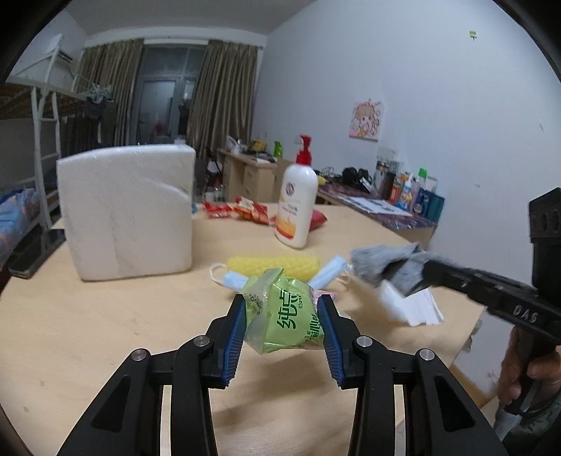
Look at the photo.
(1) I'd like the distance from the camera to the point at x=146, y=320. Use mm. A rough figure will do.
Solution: 183 millimetres
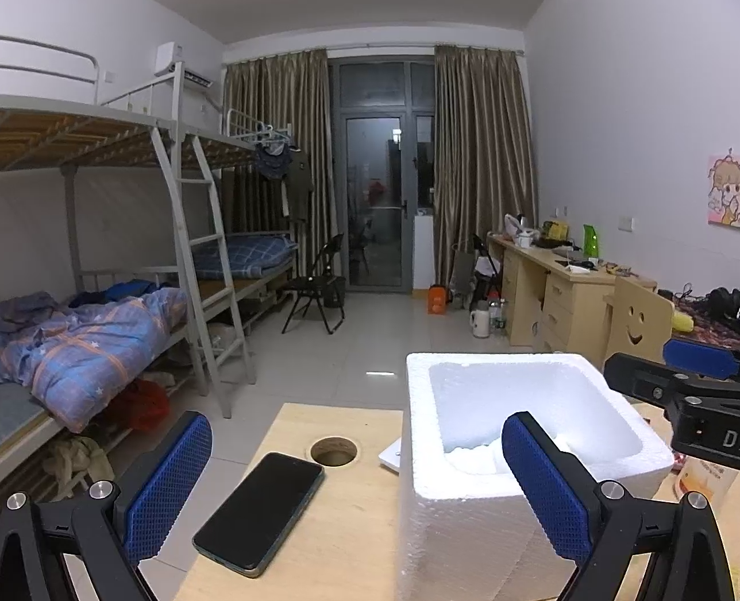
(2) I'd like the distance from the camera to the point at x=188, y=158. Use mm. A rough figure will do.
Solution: 2122 millimetres
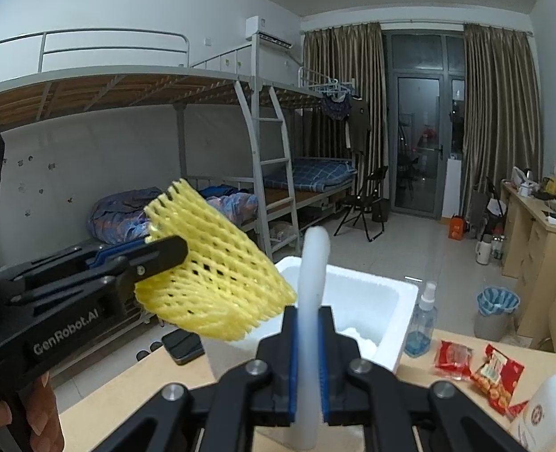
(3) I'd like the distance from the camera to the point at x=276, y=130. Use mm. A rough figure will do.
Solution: 3479 millimetres
